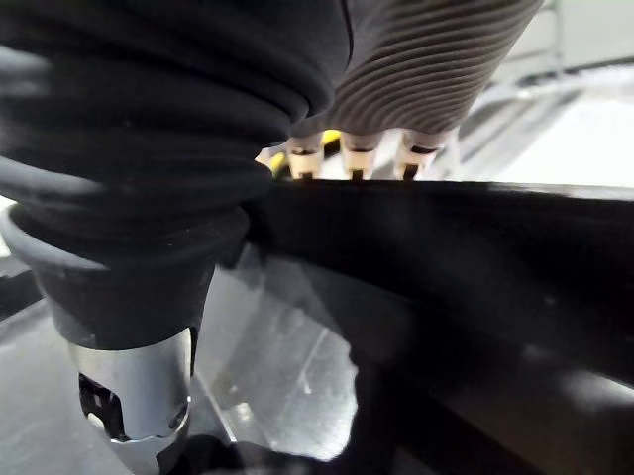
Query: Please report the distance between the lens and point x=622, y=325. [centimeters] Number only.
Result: 8.4
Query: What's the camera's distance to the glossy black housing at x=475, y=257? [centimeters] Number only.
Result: 10.4
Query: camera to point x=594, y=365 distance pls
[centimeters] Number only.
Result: 9.6
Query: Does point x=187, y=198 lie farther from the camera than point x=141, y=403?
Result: no
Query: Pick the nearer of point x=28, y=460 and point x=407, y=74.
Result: point x=407, y=74
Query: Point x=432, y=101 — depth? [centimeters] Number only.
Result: 9.0
